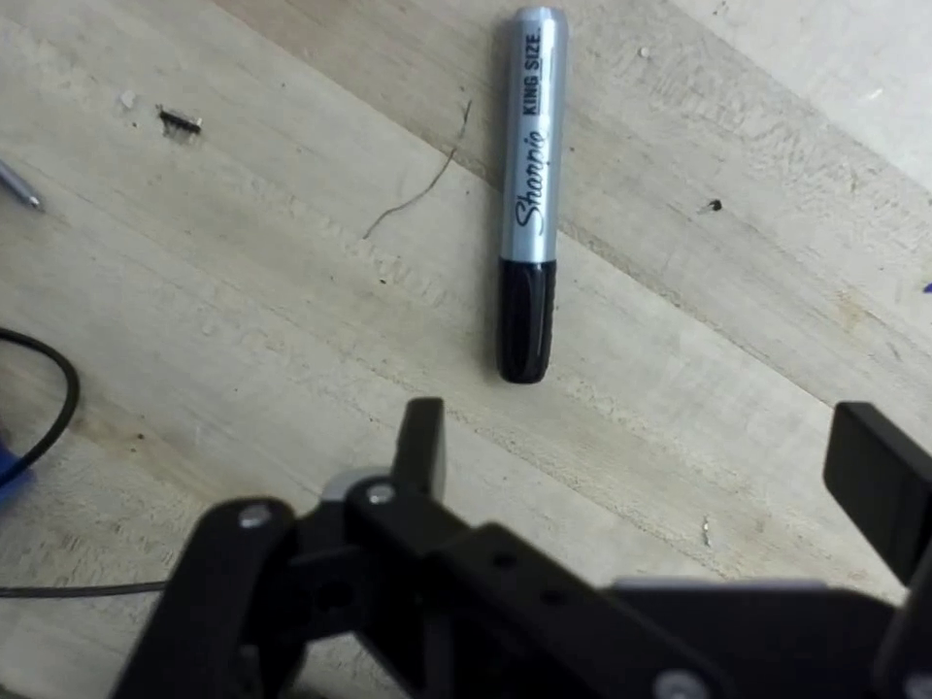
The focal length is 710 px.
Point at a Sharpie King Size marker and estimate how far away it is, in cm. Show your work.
Position in the image: (533, 195)
Endpoints: (504, 194), (556, 196)
Size in pixels = √((556 - 504)² + (196 - 194)²) = 52 px
Real size ≈ 1.9 cm
Depth = focal length × real size / size in pixels = 710 × 1.9 / 52 = 25.9 cm
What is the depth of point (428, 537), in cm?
10.2
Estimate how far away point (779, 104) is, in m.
0.28
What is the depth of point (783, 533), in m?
0.32
